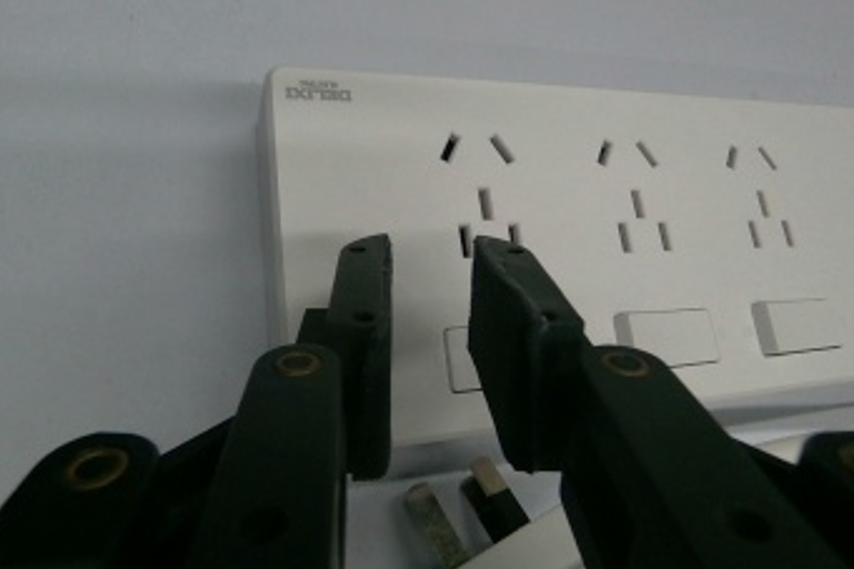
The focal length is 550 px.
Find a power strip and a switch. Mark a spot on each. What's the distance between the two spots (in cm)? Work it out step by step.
Power strip: pixel (717, 219), depth ≈ 14.8 cm
Switch: pixel (800, 327), depth ≈ 14.5 cm
Difference in the image plane ≈ 3.6 cm
Depth difference = 14.8 - 14.5 = 0.3 cm
Total distance = sqrt(difference in the image plane^2 + depth difference^2) = sqrt(3.6^2 + 0.3^2) = 3.6 cm
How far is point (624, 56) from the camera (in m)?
0.189
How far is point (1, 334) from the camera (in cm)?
11.8
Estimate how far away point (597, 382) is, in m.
0.069
